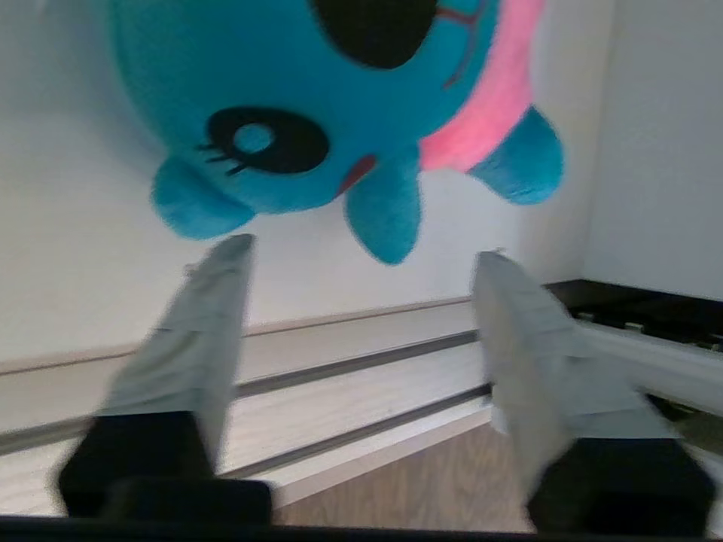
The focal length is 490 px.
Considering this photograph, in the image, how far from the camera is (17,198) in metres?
0.150

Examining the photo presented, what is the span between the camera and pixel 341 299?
246 millimetres

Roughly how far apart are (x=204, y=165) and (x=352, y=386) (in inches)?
6.54

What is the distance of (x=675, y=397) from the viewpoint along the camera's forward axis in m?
0.298

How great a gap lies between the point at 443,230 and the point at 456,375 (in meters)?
0.099

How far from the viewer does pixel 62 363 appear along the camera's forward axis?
0.558 ft

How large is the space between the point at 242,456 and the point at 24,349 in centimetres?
10.6

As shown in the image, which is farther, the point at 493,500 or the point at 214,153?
the point at 493,500

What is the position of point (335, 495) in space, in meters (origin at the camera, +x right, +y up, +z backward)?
(-0.019, -0.165, -0.357)

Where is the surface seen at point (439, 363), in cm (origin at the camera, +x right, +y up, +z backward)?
(4.8, -5.8, -31.1)

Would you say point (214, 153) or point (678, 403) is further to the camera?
point (678, 403)

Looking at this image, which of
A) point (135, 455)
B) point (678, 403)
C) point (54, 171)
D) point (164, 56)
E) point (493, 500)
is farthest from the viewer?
point (493, 500)

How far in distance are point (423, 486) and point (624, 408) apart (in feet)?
1.199

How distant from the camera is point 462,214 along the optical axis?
0.291 m

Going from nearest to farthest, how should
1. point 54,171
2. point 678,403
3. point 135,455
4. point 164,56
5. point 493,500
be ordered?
point 135,455 → point 164,56 → point 54,171 → point 678,403 → point 493,500

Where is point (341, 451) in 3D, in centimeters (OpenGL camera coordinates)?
(-1.1, -9.9, -26.7)

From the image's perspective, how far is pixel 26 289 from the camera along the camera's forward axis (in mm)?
157

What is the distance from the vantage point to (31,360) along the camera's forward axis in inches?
6.41

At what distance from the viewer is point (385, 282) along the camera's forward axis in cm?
26.3

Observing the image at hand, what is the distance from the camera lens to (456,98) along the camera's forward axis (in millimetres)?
158

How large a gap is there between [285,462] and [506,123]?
18.5 cm

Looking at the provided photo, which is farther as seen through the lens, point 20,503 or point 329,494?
point 329,494

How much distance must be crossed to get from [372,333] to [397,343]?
0.021 metres
